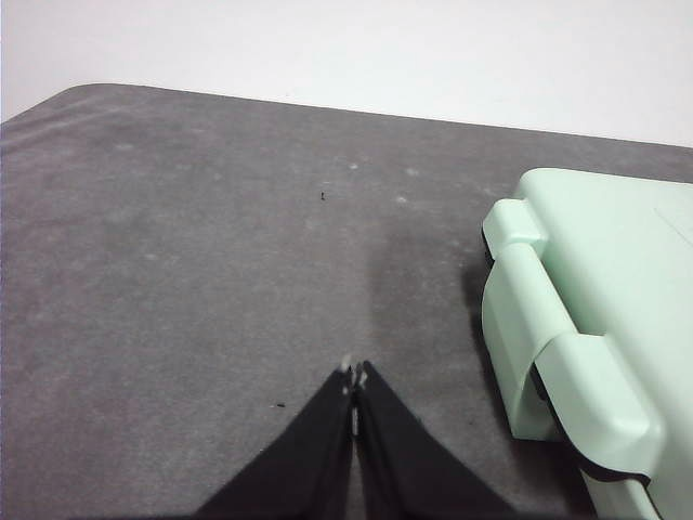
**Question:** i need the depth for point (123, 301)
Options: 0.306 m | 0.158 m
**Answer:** 0.306 m

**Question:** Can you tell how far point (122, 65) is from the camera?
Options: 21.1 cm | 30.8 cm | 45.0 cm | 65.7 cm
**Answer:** 65.7 cm

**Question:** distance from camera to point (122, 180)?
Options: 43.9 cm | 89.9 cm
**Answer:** 43.9 cm

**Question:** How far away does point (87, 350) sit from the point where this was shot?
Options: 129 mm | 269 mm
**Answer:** 269 mm

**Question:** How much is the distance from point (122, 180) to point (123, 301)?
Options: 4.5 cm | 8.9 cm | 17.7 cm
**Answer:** 17.7 cm

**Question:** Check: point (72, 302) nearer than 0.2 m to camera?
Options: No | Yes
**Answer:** No

